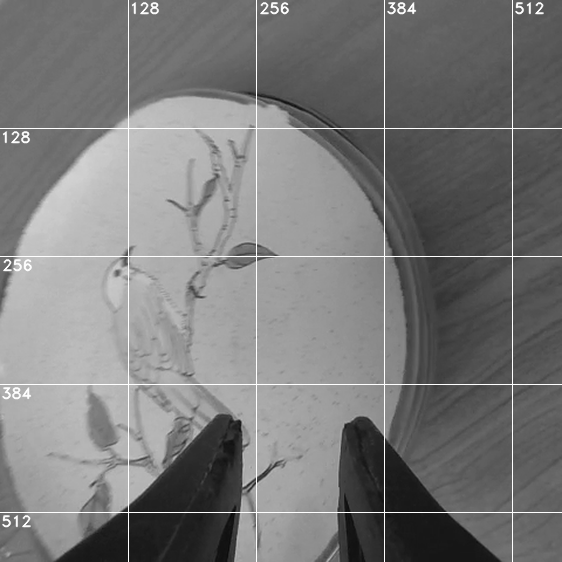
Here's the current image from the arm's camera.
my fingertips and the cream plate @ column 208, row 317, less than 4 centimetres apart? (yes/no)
No.
